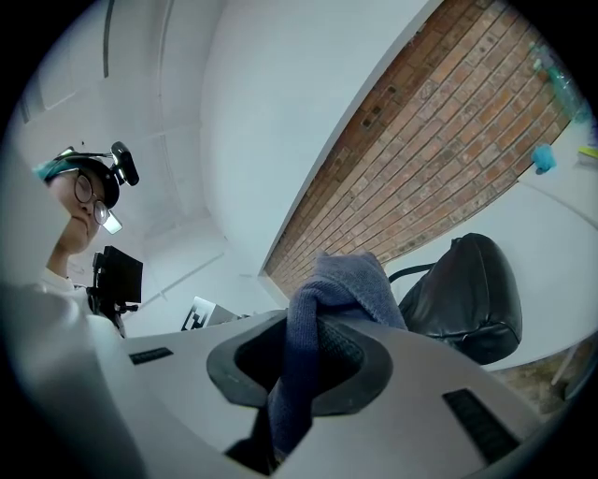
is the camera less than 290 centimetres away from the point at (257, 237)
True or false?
True

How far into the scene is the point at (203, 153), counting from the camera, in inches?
About 60.2 inches

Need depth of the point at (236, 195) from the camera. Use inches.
About 54.8 inches

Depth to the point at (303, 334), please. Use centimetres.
About 8.3 centimetres

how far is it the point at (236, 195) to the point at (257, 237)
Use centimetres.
About 51.2 centimetres

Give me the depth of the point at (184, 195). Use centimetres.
About 192.0 centimetres

